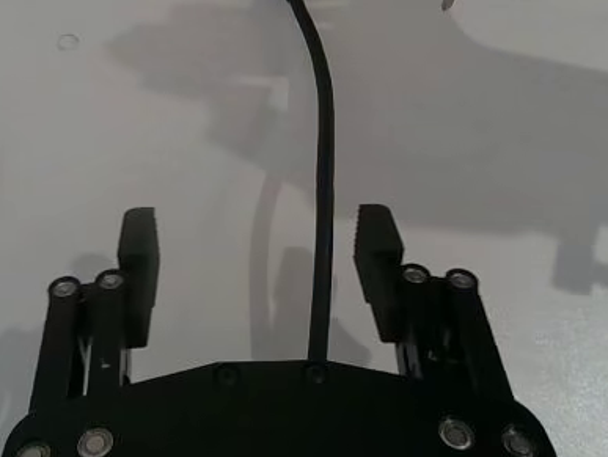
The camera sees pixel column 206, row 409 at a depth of 11 cm.
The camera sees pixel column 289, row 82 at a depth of 24 cm.
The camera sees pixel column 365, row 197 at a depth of 22 cm.
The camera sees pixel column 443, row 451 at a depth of 11 cm.
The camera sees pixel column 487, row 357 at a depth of 14 cm.
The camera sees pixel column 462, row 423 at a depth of 11 cm.
